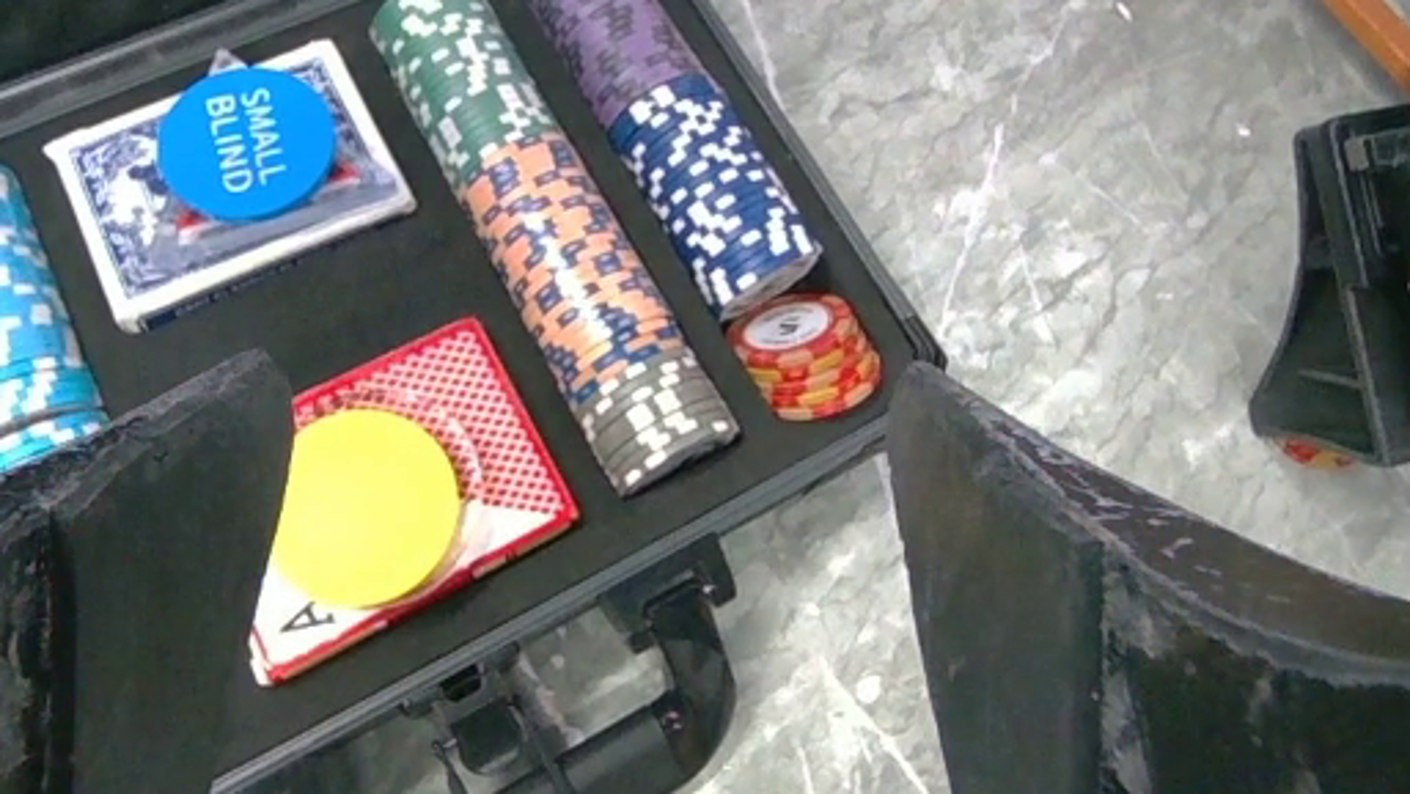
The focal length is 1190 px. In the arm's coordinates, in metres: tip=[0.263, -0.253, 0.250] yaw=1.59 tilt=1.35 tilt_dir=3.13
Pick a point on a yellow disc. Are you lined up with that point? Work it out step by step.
Yellow disc: at (366, 531)
Spot straight below the gripper: (533, 620)
Error right in the picture ≈ -0.044 m
Error up in the picture ≈ 0.017 m
Picture right, in the arm's axes = (cos(yaw), sin(yaw)) = (cos(1.59), sin(1.59)) = (-0.019, 1.000)
Picture up, in the arm's axes = (-sin(yaw), cos(yaw)) = (-1.000, -0.019)
Move = error right · picture right + error up · picture up = -0.044 · (-0.019, 1.000) + 0.017 · (-1.000, -0.019) = (-0.016, -0.044) m
New position = tip + move = (0.263, -0.253) + (-0.016, -0.044) = (0.247, -0.297) m
Distance to move = √((-0.016)² + (-0.044)²) = 0.047 m
Lined up (within 0.02 m)? 0.047 ≥ 0.02, so no
